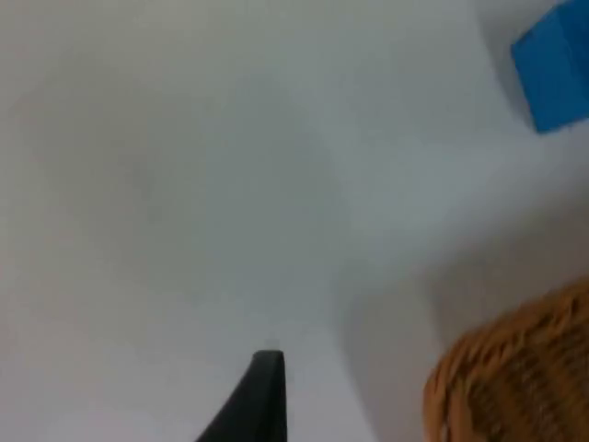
**Question:** What's the distance from my viewpoint to the surface at [127, 300]? Answer in a sentence.
**Answer:** The depth is 27.3 centimetres.

**Question:** Could you check if the surface at [28, 208] is closer to the camera than 20 centimetres? True or false?
**Answer:** false

**Question:** does the surface at [187, 379] exceed 40 centimetres in distance from the camera
True or false?
**Answer:** false

